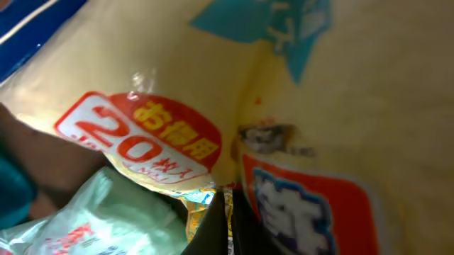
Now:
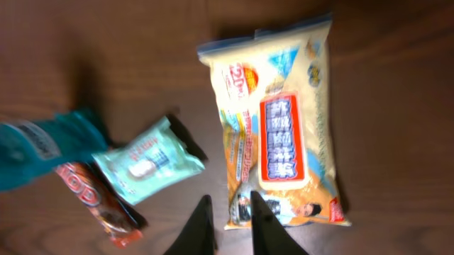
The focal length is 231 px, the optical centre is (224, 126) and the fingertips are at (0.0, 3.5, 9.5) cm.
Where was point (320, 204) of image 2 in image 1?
out of view
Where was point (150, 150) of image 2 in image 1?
[82, 248]
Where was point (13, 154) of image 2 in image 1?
out of view
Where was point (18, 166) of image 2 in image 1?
out of view
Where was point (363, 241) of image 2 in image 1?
out of view
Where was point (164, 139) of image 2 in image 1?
[107, 222]
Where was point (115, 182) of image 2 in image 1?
out of view
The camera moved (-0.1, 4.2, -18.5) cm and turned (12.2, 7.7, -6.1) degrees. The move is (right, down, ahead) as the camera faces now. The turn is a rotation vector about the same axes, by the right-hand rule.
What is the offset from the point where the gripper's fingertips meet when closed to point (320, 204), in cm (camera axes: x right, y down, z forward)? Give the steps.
Same point in image 1: out of view, so can't triangulate
Depth: about 23.2 cm
Right of the camera = (x - centre x) * depth / focal length = (320 - 224) * 23.2 / 231 = 9.6 cm
Down from the camera = (y - centre y) * depth / focal length = (204 - 126) * 23.2 / 231 = 7.8 cm
From the fingertips = (right, down, depth) - fingertips = (9.6, 7.8, 23.2) - (0.0, 3.5, 9.5) = (9.6, 4.3, 13.7) cm
Between the fingers? no
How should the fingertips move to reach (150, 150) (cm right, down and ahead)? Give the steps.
Same point in image 1: (82, 248)
Lens distortion: small
With the camera's turn undone = (82, 248) rotated by (-12.2, -7.7, 6.1) degrees = (-13, 317)
Disparity in y = 317 - 150 = 167 px
Pixels from centre = 317 - 126 = 191 px
Depth = (focal length * move down - pixels from centre * move ahead) / disparity = (231 * 4.2 - 191 * (-18.5)) / 167 = (970.2 - (-3533.5)) / 167 = 4503.7 / 167 = 27.0 cm
Right of the camera: about -8.8 cm
Down from the camera: about 2.8 cm
From the fingertips = (right, down, depth) - fingertips = (-8.8, 2.8, 27.0) - (0.0, 3.5, 9.5) = (-8.8, -0.7, 17.5) cm
Between the fingers? no
